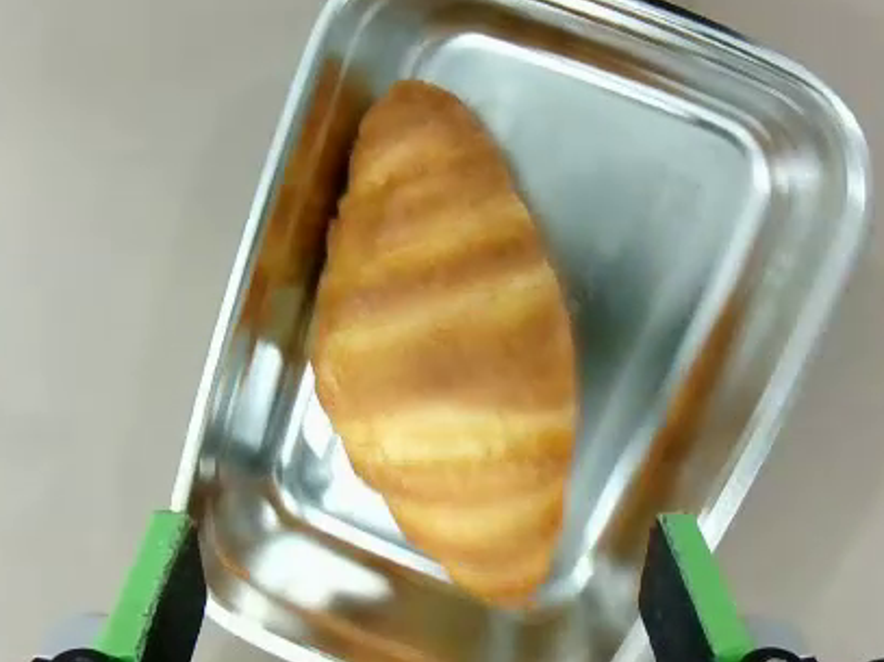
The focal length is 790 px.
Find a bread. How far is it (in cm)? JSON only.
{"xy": [446, 341], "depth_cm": 18.3}
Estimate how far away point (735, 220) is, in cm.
20.3
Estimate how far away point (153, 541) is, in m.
0.116
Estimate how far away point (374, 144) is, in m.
0.191
